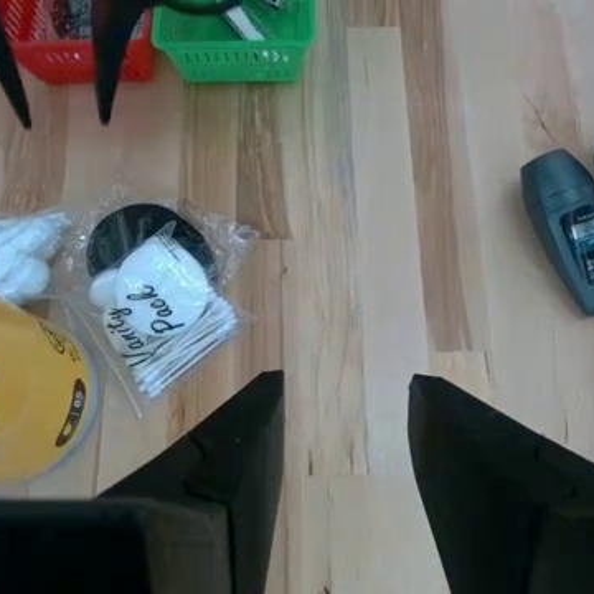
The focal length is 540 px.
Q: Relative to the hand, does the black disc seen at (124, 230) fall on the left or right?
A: I'd say left.
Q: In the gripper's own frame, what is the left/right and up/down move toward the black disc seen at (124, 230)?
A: It's 5.3 in left and 1.3 in down.
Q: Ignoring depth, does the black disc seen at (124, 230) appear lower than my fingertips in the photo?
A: No.
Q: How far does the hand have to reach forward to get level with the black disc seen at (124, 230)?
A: The black disc seen at (124, 230): 11.0 in.
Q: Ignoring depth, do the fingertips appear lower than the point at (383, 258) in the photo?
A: Yes.
